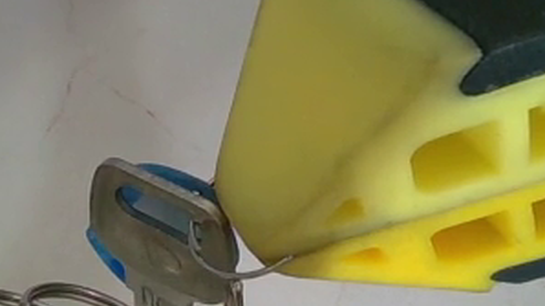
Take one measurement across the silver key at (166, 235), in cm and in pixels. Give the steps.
Physical size ≈ 2.2 cm
Edges: (127, 163), (202, 302)
Size in pixels = √((202 − 127)² + (302 − 163)²) = 158 px
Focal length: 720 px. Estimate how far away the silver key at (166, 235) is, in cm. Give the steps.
Distance = focal length × physical size ÷ size in pixels = 720 × 2.2 ÷ 158 = 10.0 cm
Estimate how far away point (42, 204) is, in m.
0.256
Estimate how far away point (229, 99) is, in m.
0.318
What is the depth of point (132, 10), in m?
0.327
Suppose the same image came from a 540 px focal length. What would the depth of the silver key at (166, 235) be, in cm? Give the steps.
Distance = focal length × physical size ÷ size in pixels = 540 × 2.2 ÷ 158 = 7.5 cm
